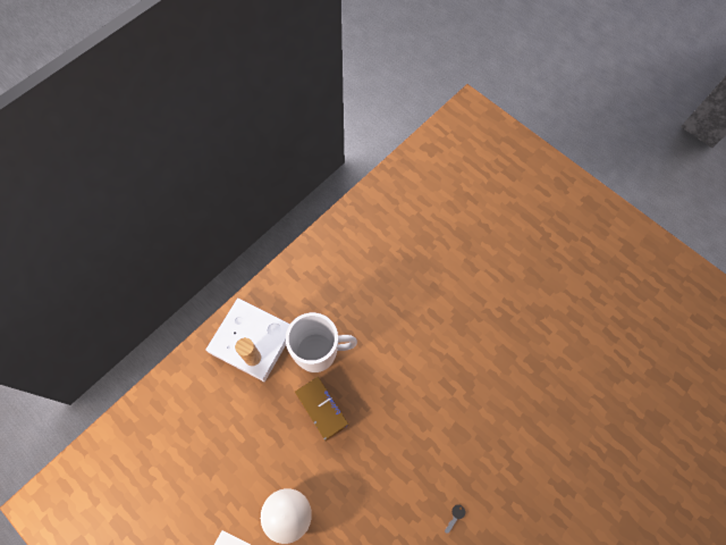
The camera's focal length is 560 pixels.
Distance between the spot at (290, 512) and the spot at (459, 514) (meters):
0.235
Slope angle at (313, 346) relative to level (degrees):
0
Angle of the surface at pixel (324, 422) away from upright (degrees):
90
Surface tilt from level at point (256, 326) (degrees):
0
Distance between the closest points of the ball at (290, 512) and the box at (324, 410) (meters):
0.075
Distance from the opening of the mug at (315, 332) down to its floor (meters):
0.084
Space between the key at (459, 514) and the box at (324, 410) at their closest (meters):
0.183
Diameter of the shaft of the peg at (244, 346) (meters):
0.026
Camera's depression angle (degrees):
69
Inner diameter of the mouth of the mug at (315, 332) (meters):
0.064
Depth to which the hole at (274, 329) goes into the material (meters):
0.004
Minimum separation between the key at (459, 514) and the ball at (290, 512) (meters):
0.184
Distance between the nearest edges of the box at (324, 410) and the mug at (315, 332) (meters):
0.008
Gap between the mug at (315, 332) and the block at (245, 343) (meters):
0.013
